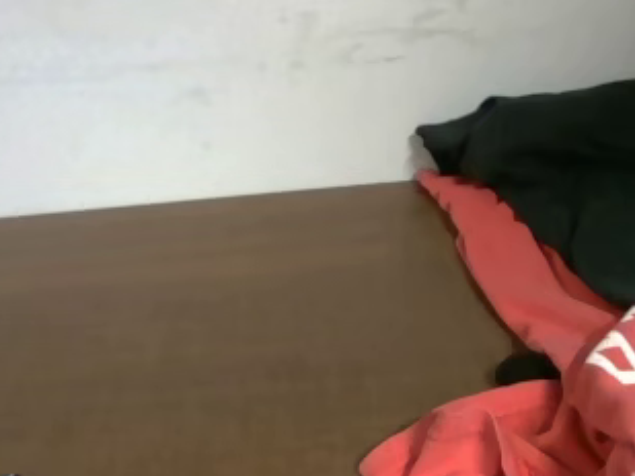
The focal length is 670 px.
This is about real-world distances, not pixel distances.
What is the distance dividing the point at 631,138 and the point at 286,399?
359 millimetres

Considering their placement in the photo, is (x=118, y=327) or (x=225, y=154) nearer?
(x=118, y=327)

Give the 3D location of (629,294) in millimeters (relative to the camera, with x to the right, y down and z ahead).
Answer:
(182, 33, 379)

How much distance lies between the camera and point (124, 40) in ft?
1.846

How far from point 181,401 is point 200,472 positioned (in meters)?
0.058

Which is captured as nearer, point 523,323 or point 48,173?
point 523,323

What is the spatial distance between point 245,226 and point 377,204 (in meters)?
0.116

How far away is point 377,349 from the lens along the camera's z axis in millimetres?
399

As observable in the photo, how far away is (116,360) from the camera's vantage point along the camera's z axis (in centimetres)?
41.4

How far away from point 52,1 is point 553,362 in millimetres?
469

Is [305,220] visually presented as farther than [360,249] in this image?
Yes

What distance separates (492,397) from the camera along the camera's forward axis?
1.059 ft

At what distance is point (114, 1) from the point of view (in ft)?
1.797

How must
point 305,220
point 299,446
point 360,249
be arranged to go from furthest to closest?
point 305,220
point 360,249
point 299,446

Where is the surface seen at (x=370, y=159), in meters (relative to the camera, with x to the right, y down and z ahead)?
(0.050, -0.072, 0.617)

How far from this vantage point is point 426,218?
55.0cm

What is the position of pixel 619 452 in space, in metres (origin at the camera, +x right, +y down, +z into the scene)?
(0.116, 0.082, 0.247)

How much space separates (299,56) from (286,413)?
1.080 ft

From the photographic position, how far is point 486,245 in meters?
0.477

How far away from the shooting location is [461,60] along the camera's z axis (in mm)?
578

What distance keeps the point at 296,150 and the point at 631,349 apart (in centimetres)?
37.0

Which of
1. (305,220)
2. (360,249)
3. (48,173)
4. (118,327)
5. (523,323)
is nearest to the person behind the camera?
(523,323)

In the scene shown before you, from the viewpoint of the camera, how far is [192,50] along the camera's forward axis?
0.567 metres
